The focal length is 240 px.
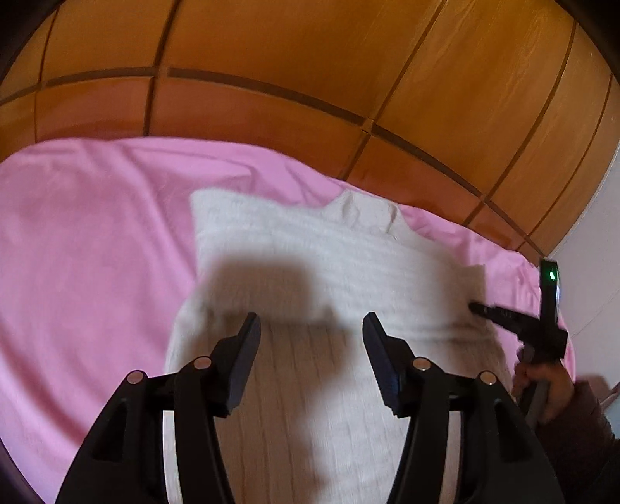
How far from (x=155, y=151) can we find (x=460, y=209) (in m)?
0.637

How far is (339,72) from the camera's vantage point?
275 mm

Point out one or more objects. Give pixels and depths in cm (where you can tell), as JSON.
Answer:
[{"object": "pink sheet", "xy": [85, 248]}, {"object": "cream knitted sweater", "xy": [310, 263]}, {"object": "white wall", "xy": [597, 271]}, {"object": "wooden panelled headboard", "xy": [310, 77], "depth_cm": 27.8}]

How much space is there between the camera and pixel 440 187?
441 mm

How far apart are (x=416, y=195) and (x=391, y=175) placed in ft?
0.269

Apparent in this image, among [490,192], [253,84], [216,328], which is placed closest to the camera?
[216,328]

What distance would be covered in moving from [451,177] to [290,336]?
18.15 inches

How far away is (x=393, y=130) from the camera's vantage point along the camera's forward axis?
35.2 centimetres

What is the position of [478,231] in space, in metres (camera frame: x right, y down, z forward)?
(0.474, -0.074, 0.550)

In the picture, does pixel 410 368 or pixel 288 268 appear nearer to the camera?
pixel 410 368

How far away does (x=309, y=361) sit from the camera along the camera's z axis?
0.584 ft

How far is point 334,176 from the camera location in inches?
16.22

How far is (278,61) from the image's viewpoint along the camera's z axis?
254 mm

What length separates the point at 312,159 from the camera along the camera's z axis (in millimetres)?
381

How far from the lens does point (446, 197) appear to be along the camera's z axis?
1.516ft

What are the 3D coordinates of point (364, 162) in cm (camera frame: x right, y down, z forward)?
(9.6, -16.9, 39.2)

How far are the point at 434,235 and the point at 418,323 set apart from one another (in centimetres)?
27.1

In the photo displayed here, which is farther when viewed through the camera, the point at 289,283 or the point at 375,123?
the point at 375,123
